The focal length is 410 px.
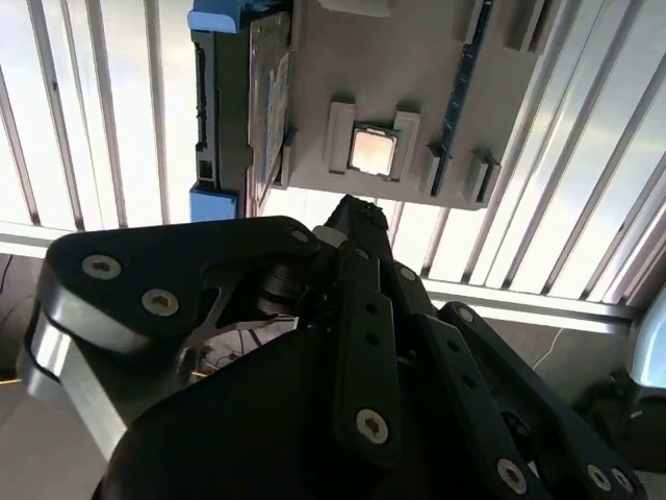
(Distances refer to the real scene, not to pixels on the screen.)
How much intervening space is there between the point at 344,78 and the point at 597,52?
17.8 cm

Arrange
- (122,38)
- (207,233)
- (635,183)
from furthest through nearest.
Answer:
(635,183), (122,38), (207,233)

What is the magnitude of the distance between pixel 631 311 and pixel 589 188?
0.514 feet

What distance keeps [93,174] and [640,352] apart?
20.58 inches

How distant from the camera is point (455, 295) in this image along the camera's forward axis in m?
0.403

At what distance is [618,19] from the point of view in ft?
0.900

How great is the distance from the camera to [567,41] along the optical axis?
28.2 cm

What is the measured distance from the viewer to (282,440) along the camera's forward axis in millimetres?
63

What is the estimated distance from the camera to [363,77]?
289mm

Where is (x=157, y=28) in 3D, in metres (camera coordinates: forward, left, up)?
(0.286, 0.121, 0.153)

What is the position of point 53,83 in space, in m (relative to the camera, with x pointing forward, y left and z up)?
(0.310, 0.211, 0.125)

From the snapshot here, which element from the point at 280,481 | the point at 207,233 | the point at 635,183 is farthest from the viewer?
the point at 635,183

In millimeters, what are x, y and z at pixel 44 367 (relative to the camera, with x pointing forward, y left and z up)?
(77, 54, -22)

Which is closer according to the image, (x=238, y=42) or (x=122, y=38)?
(x=238, y=42)

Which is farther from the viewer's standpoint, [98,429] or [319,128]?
[319,128]

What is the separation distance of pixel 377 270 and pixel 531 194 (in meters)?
0.278

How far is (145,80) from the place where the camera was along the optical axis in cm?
30.4

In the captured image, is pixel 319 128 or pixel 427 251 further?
pixel 427 251

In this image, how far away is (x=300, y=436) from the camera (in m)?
0.065

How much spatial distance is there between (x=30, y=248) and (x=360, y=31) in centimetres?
35.3

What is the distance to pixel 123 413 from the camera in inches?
2.53

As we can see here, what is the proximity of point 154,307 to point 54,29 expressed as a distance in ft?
1.041

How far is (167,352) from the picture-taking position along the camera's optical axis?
7.1 cm
